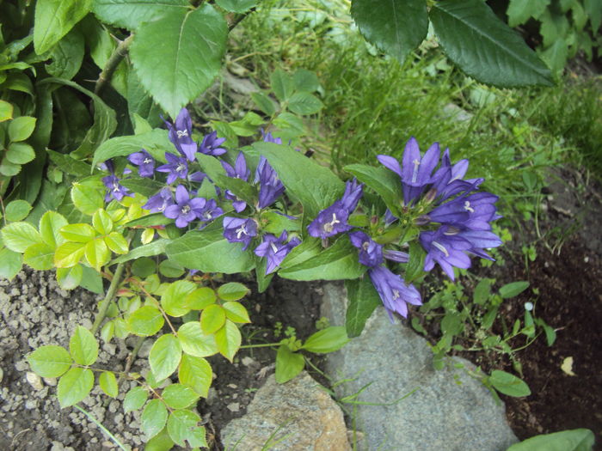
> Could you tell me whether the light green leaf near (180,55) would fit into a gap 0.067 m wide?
yes
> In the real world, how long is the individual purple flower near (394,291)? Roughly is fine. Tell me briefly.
Roughly 0.03 m at its longest.
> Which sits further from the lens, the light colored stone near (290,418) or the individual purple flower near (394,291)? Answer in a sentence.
The light colored stone is the farther one.
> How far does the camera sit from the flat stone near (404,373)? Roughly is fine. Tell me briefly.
Estimated at 0.56 m.
